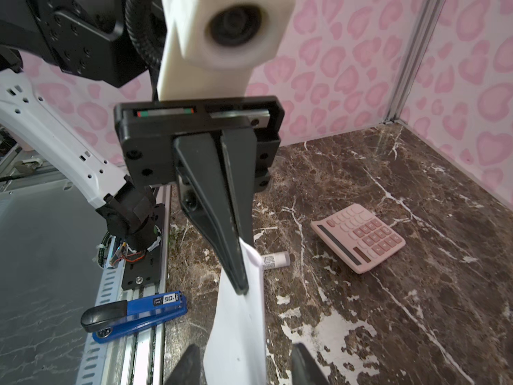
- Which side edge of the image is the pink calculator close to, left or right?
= right
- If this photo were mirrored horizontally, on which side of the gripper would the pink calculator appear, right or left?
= left
